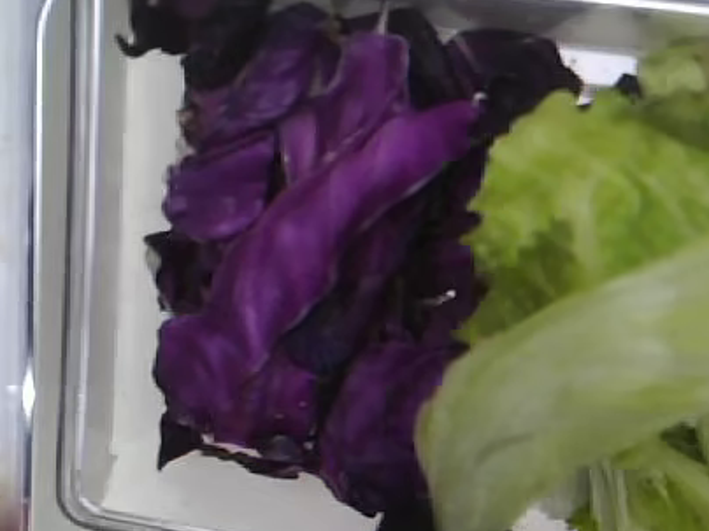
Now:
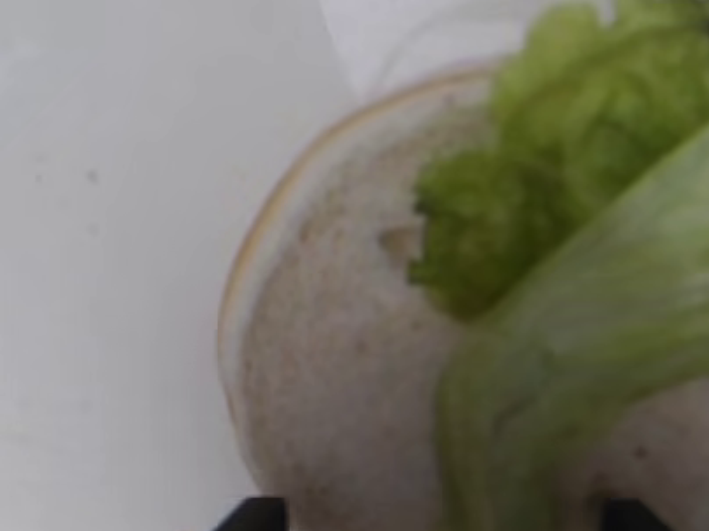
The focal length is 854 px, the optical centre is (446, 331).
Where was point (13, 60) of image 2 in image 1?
out of view
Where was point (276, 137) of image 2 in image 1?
out of view
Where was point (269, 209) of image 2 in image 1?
out of view
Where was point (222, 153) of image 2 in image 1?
out of view
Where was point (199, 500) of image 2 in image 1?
out of view
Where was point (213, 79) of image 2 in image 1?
out of view
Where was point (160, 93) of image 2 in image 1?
out of view
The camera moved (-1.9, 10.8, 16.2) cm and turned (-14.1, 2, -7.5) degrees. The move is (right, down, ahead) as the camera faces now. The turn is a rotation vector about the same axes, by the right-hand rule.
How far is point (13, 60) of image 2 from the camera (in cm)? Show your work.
In image 1: out of view, so can't triangulate
Depth ≈ 12.9 cm
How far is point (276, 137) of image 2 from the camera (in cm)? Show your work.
In image 1: out of view, so can't triangulate
Depth ≈ 12.7 cm
